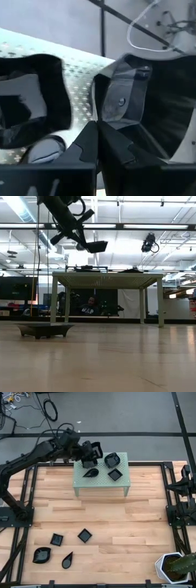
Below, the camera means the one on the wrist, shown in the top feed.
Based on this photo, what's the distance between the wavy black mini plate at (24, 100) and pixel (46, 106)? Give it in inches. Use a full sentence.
Measured in 3D, the distance from the wavy black mini plate at (24, 100) to pixel (46, 106) is 1.1 inches.
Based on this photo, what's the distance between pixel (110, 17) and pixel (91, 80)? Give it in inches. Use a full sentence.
Measured in 3D, the distance from pixel (110, 17) to pixel (91, 80) is 77.1 inches.
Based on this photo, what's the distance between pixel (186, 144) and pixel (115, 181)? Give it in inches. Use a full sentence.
Measured in 3D, the distance from pixel (186, 144) to pixel (115, 181) is 142.9 inches.
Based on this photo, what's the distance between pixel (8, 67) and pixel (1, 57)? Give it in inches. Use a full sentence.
Measured in 3D, the distance from pixel (8, 67) to pixel (1, 57) is 0.4 inches.
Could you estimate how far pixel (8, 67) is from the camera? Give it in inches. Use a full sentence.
The camera is separated from pixel (8, 67) by 6.9 inches.
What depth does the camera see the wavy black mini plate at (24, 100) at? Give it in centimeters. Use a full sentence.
From the lens, the wavy black mini plate at (24, 100) is about 17.8 centimeters away.
